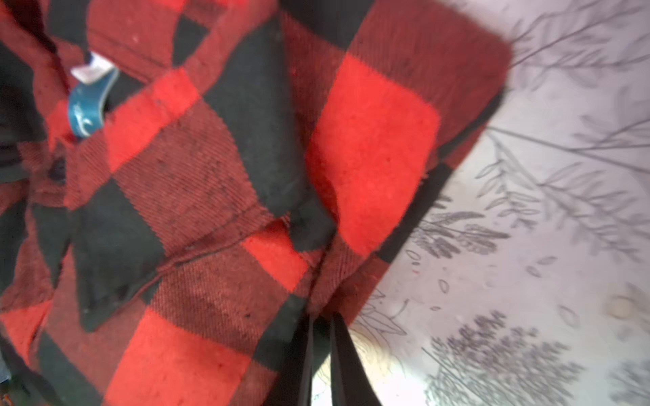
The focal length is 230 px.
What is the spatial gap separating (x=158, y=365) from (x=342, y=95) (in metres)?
0.107

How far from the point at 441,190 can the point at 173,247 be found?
0.309ft

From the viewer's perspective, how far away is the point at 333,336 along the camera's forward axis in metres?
0.079

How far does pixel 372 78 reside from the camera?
64 millimetres

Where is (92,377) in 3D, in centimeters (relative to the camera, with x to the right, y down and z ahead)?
(-8.1, 5.9, 8.0)

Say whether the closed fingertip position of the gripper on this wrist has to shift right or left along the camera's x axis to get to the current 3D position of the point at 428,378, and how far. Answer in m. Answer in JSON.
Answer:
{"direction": "right", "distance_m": 0.048}

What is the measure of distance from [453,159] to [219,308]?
9.6 centimetres

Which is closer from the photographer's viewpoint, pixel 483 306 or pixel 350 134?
pixel 350 134

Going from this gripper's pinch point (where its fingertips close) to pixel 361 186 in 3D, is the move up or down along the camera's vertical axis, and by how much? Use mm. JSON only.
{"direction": "up", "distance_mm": 54}

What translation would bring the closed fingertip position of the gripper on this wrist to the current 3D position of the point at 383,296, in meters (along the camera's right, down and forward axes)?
(0.028, -0.009, 0.007)

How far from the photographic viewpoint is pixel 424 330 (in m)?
0.097

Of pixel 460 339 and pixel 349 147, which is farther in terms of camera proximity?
pixel 460 339

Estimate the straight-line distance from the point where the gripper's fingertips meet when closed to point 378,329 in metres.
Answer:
0.029

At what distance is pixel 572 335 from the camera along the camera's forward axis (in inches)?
3.19

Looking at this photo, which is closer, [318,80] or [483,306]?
[318,80]

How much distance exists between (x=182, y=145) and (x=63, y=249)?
0.067 metres

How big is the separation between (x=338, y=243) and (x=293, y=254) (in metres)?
0.016

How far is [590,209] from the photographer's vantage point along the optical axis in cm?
7.5

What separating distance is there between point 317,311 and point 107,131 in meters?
0.090

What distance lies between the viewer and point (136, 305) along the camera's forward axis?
7.6 centimetres

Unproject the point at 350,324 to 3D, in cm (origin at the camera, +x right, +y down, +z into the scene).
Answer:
(1.3, 5.3, 10.1)

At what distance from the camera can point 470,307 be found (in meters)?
0.090

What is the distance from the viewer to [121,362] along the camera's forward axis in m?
0.080

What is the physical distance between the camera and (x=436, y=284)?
93mm

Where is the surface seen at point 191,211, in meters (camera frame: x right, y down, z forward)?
(-0.036, 0.004, 0.063)
